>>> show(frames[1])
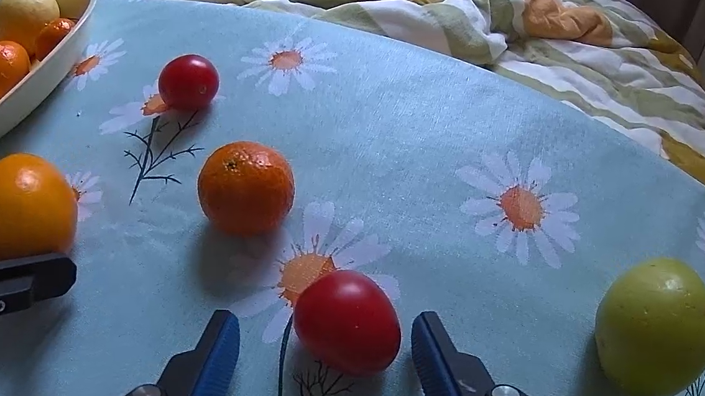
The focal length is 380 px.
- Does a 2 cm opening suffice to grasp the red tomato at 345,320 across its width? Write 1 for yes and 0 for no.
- 0
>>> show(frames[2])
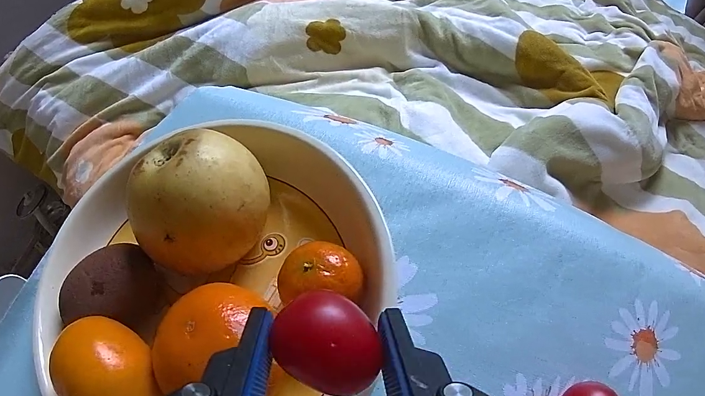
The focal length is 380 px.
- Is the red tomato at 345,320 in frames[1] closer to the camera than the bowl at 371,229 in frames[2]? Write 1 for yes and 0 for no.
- 1
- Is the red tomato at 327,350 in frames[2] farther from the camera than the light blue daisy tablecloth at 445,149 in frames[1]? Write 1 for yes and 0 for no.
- 0
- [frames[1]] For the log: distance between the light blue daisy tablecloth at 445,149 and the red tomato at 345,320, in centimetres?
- Around 10.1 cm
